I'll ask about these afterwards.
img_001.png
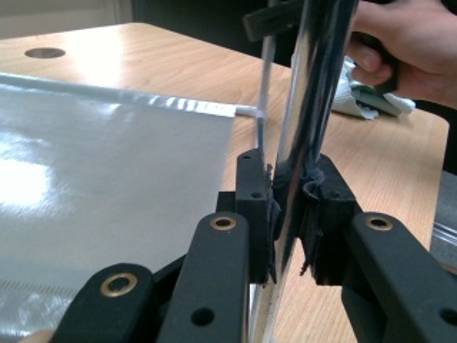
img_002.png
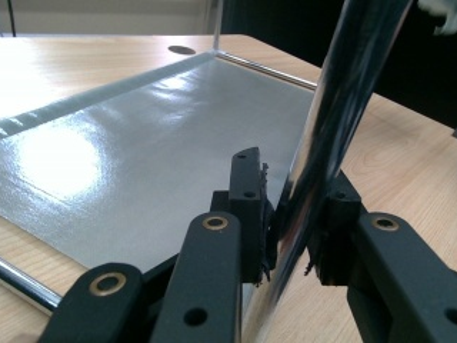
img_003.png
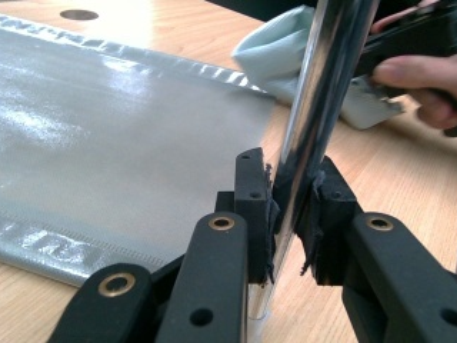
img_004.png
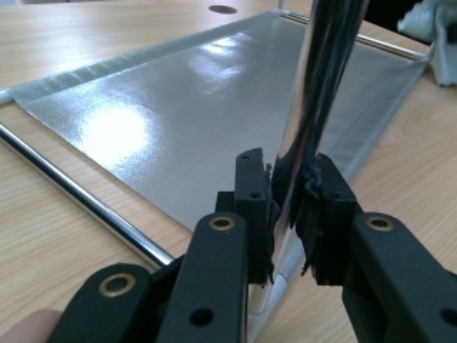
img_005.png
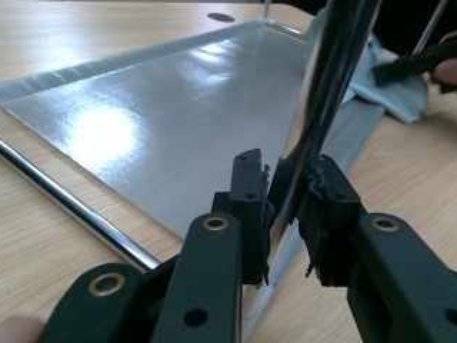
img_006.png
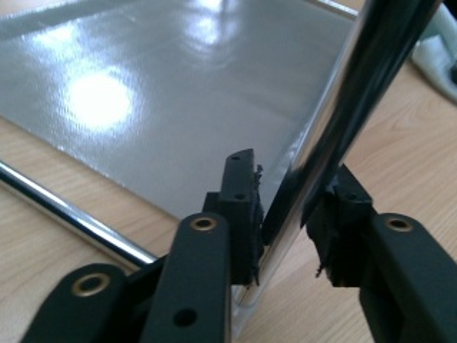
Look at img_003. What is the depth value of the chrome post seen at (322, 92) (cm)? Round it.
7cm

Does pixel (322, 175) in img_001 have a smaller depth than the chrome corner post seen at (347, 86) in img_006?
No

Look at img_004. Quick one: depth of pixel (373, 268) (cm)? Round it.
6cm

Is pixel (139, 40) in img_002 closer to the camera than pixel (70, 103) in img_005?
No

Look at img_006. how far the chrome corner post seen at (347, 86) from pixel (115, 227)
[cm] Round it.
13cm

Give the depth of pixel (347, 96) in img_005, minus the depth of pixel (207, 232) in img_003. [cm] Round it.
30cm

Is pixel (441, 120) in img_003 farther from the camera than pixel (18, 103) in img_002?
No

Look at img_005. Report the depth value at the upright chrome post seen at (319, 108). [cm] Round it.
8cm

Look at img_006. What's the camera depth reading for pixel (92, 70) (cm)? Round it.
24cm

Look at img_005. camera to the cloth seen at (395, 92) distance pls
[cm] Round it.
36cm

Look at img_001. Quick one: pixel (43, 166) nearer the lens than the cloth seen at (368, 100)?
Yes

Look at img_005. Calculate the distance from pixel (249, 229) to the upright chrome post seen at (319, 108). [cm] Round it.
4cm

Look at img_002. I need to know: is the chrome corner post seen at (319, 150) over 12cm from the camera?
No

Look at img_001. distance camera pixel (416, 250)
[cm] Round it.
6cm

